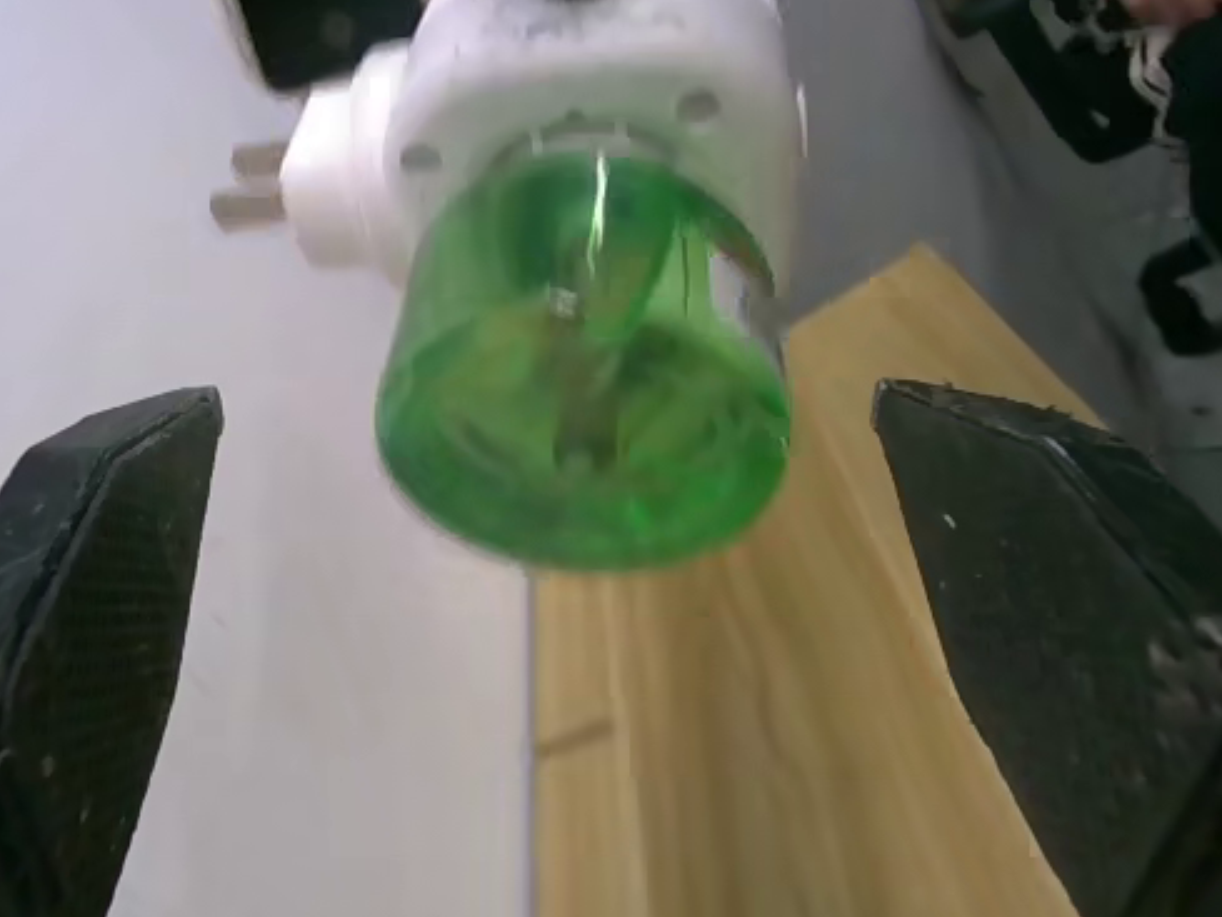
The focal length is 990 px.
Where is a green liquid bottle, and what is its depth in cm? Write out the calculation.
Pixel: (573, 293)
Endpoints: (583, 153), (583, 568)
Span in the image = 568 - 153 = 415 px
Real span ≈ 4.6 cm
Depth = focal length * real span / span in the image = 990 * 4.6 / 415 = 11.0 cm
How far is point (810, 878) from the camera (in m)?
0.334
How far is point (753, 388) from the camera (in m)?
0.100
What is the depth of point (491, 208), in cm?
11.0
